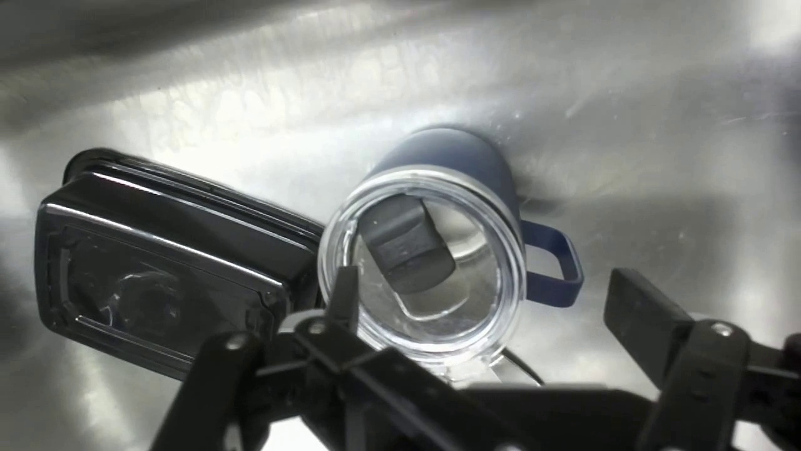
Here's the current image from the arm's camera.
What is the distance between the black container seen at (176, 269) and the dark blue mug seen at (459, 150), measured point to point? Round it. Say it as you would aloud.
Eight inches.

Check whether the width of the black container is under 15 inches.
Yes.

What's the depth of the dark blue mug in this frame? Round it. Say it as you would aloud.
Nine inches.

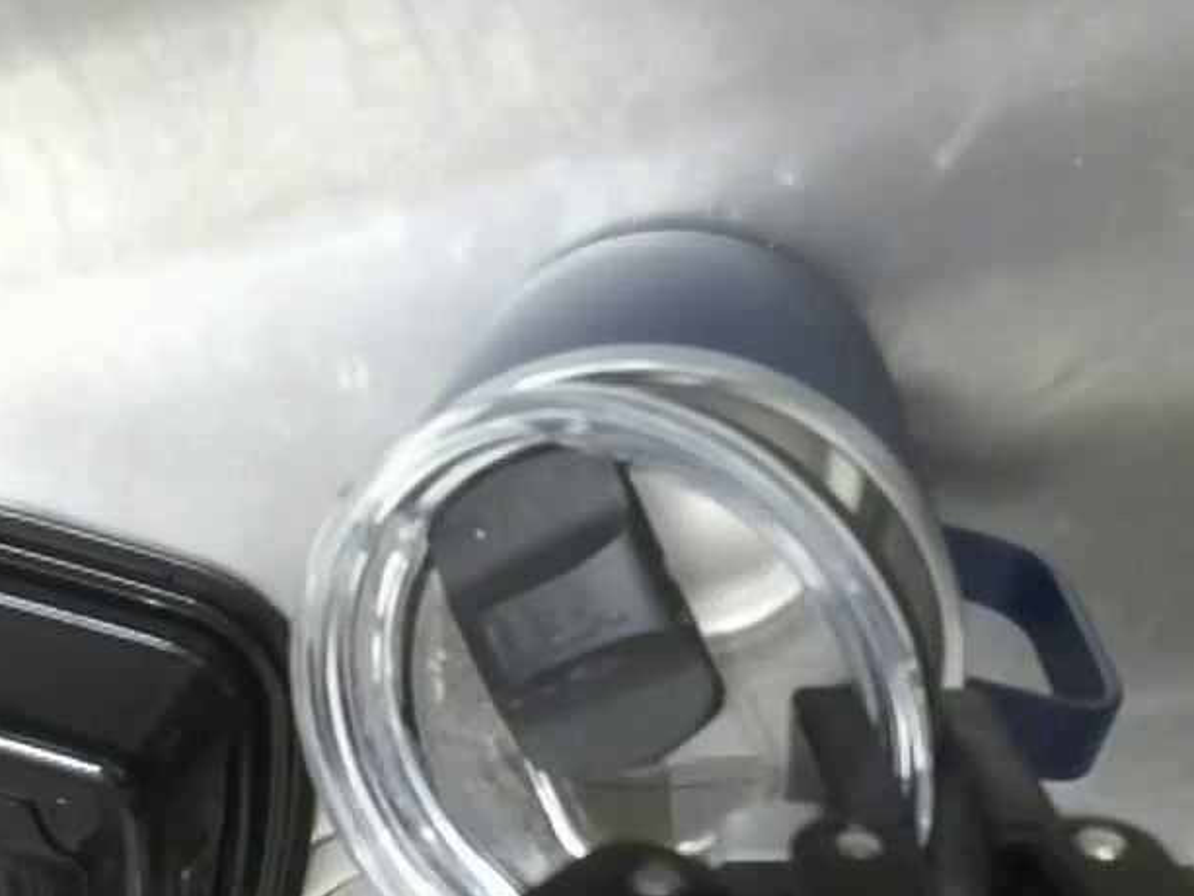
Check whether the width of the dark slider is under 2.3 inches.
Yes.

What's the depth of the dark slider in this frame? Round it. Say it as you would aloud.
Eight inches.

